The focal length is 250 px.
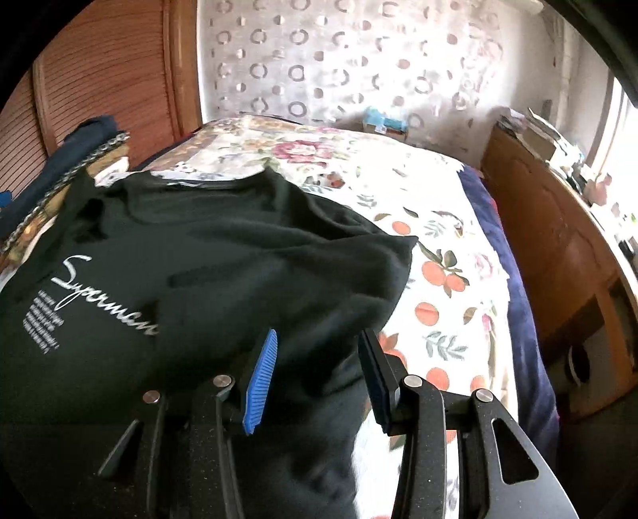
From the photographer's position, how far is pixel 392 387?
0.241 feet

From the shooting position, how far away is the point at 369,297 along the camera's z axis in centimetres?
14.1

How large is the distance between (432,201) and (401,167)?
0.736ft

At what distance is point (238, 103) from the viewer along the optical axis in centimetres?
158.8

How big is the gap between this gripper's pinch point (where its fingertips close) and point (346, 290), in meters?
0.036

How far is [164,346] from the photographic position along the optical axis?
0.120 m

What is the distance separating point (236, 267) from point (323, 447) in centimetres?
12.0

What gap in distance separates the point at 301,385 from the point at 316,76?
1912 mm

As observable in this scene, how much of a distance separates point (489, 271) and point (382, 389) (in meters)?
0.618

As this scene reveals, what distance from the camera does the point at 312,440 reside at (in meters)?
0.094

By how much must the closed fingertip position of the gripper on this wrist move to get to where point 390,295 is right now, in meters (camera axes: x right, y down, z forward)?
(0.043, -0.024, 0.014)

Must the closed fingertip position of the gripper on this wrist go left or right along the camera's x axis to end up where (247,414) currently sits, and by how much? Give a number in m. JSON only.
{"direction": "left", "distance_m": 0.022}

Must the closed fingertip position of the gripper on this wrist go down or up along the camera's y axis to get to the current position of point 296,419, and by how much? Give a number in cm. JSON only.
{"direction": "down", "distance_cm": 2.9}

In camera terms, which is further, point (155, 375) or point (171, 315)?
point (171, 315)

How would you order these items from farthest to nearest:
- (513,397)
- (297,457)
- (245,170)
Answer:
1. (245,170)
2. (513,397)
3. (297,457)

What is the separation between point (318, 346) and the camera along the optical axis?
0.123 m

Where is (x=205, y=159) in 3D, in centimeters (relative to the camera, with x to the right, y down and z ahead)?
(-39.8, -41.5, 77.5)

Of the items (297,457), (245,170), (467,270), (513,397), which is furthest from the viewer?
(245,170)

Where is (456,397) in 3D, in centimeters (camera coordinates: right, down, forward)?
(5.0, 4.3, 7.0)

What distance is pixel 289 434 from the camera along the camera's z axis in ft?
0.312

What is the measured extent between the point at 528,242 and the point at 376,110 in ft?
4.294

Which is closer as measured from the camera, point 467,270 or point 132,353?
point 132,353

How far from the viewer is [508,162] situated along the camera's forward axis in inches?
45.11

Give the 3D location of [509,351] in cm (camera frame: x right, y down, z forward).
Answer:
(39.5, 15.7, 37.8)

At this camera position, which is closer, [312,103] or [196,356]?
[196,356]

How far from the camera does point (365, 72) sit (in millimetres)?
1277

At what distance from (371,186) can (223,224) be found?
2.090 feet
